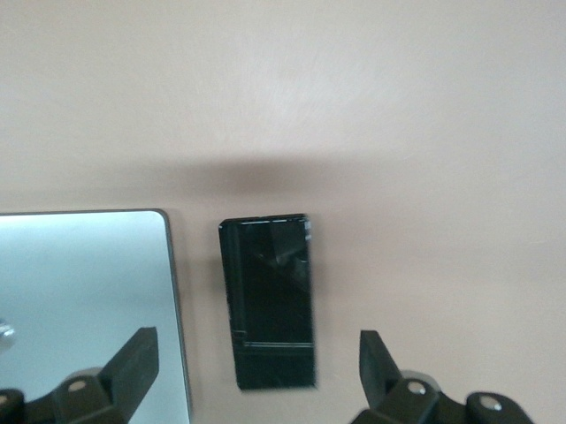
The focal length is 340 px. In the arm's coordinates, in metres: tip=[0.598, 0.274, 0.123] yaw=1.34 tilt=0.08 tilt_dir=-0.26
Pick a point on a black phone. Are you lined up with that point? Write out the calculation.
Black phone: at (266, 261)
Going straight down, the gripper lands at: (270, 258)
Gap right in the picture ≈ -0.004 m
Gap up in the picture ≈ -0.002 m
Picture right, in the arm's axes = (cos(yaw), sin(yaw)) = (cos(1.34), sin(1.34)) = (0.229, 0.973)
Picture up, in the arm's axes = (-sin(yaw), cos(yaw)) = (-0.973, 0.229)
Move = gap right · picture right + gap up · picture up = -0.004 · (0.229, 0.973) + (-0.002) · (-0.973, 0.229) = (0.001, -0.004) m
New position = tip + move = (0.598, 0.274) + (0.001, -0.004) = (0.599, 0.270) m
Distance to move = √(0.001² + (-0.004)²) = 0.004 m
Lined up (within 0.02 m)? 0.004 < 0.02, so yes
